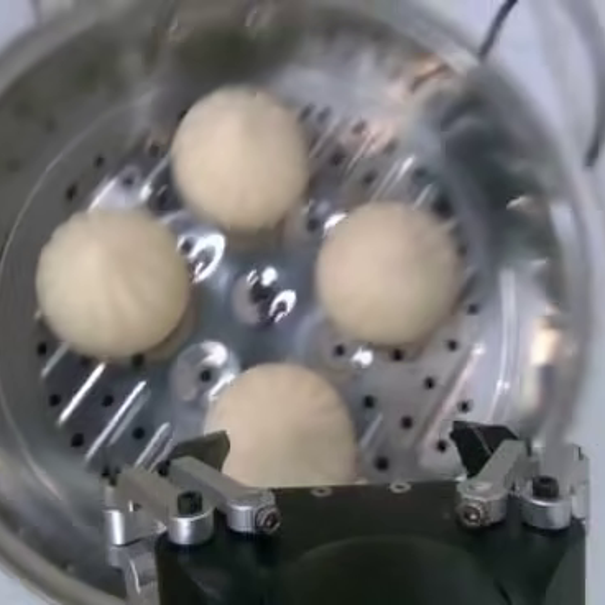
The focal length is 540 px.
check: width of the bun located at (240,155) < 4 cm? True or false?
False
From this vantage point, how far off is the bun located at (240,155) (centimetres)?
About 26.7 cm
